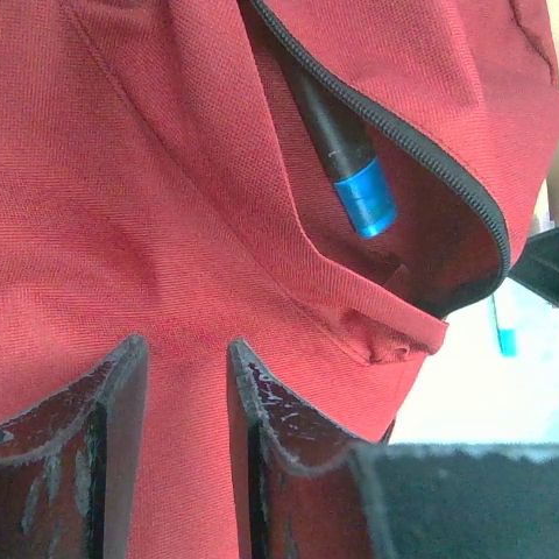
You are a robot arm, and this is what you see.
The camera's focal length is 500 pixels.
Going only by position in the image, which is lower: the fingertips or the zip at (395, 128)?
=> The fingertips
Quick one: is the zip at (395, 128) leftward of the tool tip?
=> No
